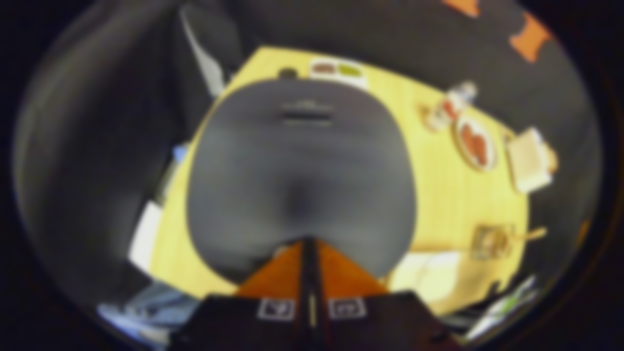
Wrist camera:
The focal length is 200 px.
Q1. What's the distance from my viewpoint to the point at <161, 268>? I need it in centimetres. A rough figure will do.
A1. 27 cm

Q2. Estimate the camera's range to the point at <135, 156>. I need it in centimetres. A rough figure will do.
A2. 59 cm

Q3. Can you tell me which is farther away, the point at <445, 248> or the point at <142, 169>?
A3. The point at <142, 169>

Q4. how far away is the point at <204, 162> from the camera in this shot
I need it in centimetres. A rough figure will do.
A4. 17 cm

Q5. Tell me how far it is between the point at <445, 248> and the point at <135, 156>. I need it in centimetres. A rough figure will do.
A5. 113 cm

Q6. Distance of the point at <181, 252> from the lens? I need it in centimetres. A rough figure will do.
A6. 30 cm

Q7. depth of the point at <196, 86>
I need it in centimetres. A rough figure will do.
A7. 84 cm

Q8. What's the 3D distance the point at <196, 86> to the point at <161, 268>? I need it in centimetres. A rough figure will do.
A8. 102 cm

